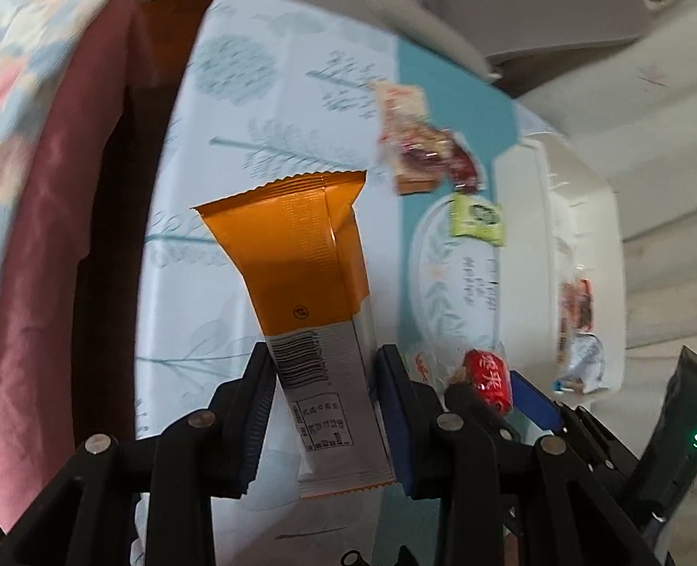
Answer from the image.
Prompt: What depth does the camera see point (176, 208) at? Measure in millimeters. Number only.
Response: 239

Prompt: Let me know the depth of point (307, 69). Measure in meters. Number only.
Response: 0.304

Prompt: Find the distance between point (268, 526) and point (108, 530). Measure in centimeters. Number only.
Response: 25.6

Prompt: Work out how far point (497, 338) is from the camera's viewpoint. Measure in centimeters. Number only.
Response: 37.4

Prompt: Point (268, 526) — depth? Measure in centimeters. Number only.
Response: 24.2

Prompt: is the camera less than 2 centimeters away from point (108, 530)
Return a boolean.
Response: False

